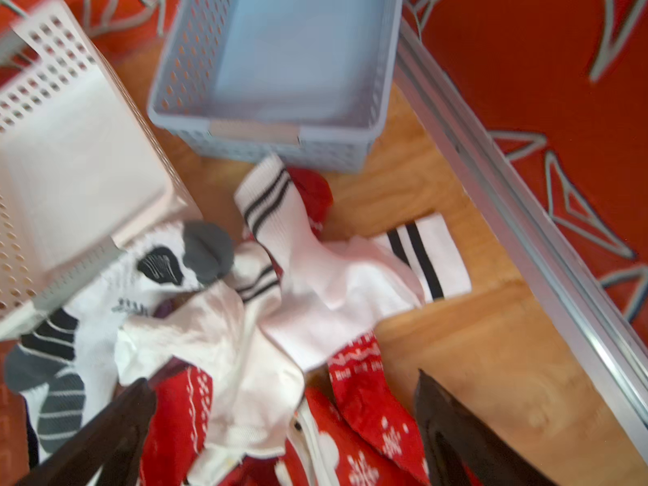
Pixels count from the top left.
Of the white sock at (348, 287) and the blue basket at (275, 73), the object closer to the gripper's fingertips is the white sock.
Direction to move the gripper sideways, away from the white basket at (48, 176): right.
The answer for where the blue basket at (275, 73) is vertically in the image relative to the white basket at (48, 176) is up.
